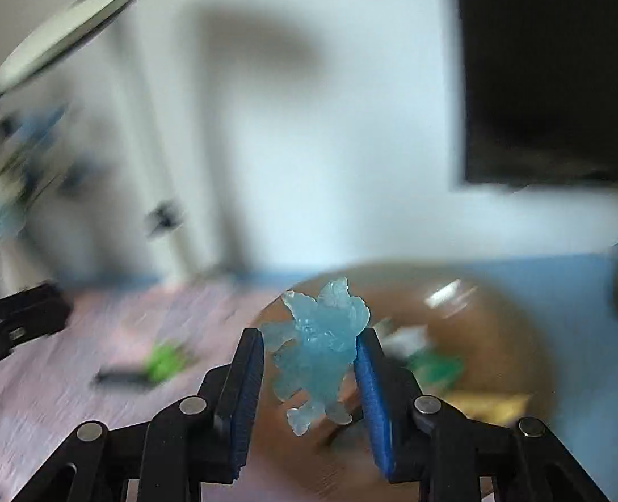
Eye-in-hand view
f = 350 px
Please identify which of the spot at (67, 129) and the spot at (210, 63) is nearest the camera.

The spot at (210, 63) sits closer.

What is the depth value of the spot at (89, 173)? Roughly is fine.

Close to 437 millimeters.

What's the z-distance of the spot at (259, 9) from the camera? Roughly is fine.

Close to 298 millimeters.

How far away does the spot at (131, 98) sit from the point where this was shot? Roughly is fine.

Depth: 340 millimeters.

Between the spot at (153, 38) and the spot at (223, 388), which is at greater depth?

The spot at (153, 38) is deeper.

